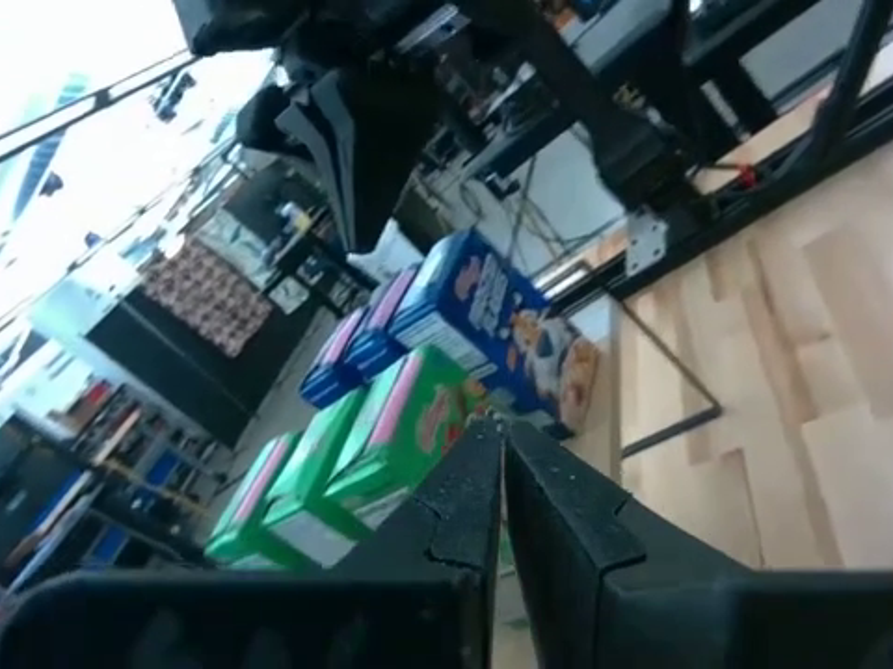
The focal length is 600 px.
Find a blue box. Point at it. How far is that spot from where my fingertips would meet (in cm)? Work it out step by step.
Where the fingertips would meet: pixel (502, 445), depth: about 11.0 cm
Blue box: pixel (471, 309), depth: about 32.4 cm
Forward = object depth - fingertip depth = 32.4 - 11.0 = 21.4 cm
Right of the fingertips: about 0.3 cm
Down from the fingertips: about -3.6 cm
Total distance = sqrt(forward^2 + right^2 + down^2) = sqrt(21.4^2 + 0.3^2 + (-3.6)^2) = 21.7 cm
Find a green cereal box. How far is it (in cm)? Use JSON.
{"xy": [244, 547], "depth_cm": 29.7}
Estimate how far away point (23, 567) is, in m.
2.812
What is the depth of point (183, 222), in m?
5.507
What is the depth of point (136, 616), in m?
0.036
